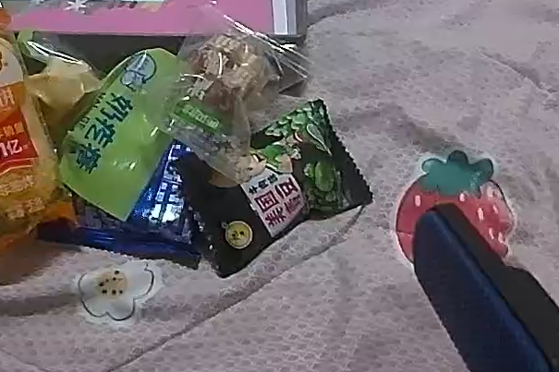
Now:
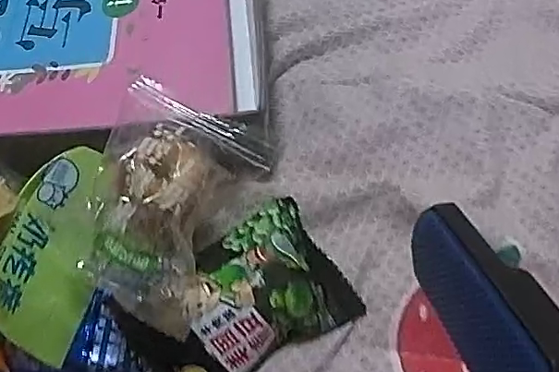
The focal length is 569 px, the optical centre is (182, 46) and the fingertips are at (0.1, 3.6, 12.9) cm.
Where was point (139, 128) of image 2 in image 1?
[210, 34]
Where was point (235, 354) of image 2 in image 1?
[273, 213]
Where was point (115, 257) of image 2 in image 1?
[192, 118]
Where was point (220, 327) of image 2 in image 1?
[264, 188]
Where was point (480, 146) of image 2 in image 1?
[465, 87]
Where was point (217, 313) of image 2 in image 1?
[263, 176]
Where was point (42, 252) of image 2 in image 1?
[121, 124]
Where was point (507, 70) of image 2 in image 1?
[490, 40]
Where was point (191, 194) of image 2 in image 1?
[252, 79]
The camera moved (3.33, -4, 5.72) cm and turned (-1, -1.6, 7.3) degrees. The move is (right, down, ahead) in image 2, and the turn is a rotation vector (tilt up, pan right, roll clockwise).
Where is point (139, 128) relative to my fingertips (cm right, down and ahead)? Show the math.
In image 1: (210, 34)
Lens distortion: small
Without the rotation = (210, 34) rotated by (1, 1.6, -7.3) degrees = (224, 20)
Shift in y = 20 - 128 = -108 px
Pixels from centre = 20 - 46 = -26 px
Depth = (focal length * move down - pixels from centre * move ahead) / shift = (569 * (-4) - (-26) * 5.72) / (-108) = (-2276 - (-148.72)) / (-108) = -2127.28 / (-108) = 19.7 cm
Right of the camera = (x - centre x) * depth / focal length = (139 - 182) * 19.7 / 569 = -1.5 cm
Down from the camera = (y - centre y) * depth / focal length = (128 - 46) * 19.7 / 569 = 2.8 cm
From the fingertips = (right, down, depth) - fingertips = (-1.5, 2.8, 19.7) - (0.1, 3.6, 12.9) = (-1.6, -0.8, 6.8) cm
Between the fingers? no
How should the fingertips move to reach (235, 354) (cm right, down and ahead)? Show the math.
In image 1: (273, 213)
Lens distortion: too large to triangulate
Depth by eye ≈ 16.0 cm
Right of the camera ≈ 1.7 cm
Down from the camera ≈ 9.7 cm
From the fingertips = (right, down, depth) - fingertips = (1.7, 9.7, 16.0) - (0.1, 3.6, 12.9) = (1.6, 6.1, 3.1) cm
Between the fingers? no
